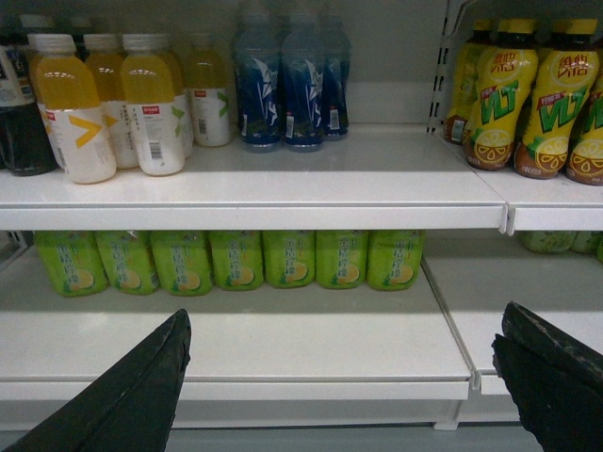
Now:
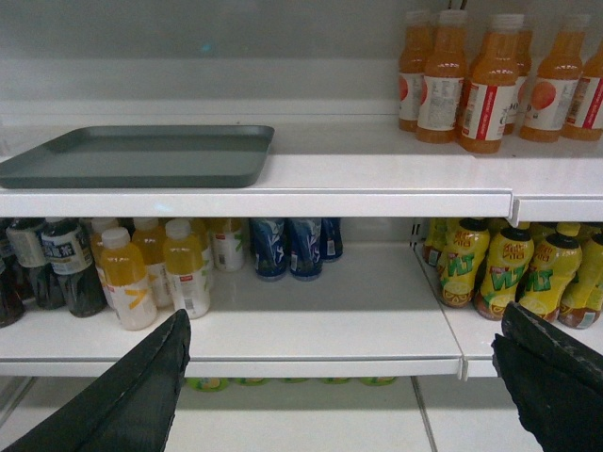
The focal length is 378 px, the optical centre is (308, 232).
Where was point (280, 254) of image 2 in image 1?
[273, 115]
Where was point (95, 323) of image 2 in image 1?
[41, 182]
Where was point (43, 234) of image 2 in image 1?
out of view
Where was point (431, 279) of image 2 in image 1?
[457, 151]
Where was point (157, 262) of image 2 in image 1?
[117, 99]
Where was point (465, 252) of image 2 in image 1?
[507, 81]
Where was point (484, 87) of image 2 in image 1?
out of view
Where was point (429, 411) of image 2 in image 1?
[455, 313]
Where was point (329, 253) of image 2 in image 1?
[332, 127]
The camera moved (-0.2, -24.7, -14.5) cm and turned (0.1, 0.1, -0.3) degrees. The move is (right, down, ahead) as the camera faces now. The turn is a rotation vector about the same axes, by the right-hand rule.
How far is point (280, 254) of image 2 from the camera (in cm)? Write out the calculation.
Match in image 1: (273, 115)
Lens distortion: small
With the camera's turn undone = (273, 115) rotated by (-0.1, -0.1, 0.3) degrees = (273, 116)
Parallax in y = 116 − 254 = -138 px
Pixels from centre = 116 − 232 = -116 px
Depth = (focal length × move down − pixels from centre × move ahead) ÷ parallax = (378 × (-24.7) − (-116) × (-14.5)) ÷ (-138) = (-9336.6 − 1682) ÷ (-138) = -11018.6 ÷ (-138) = 79.8 cm
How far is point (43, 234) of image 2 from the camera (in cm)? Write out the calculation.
Match in image 1: out of view, so can't triangulate
Depth ≈ 63.4 cm
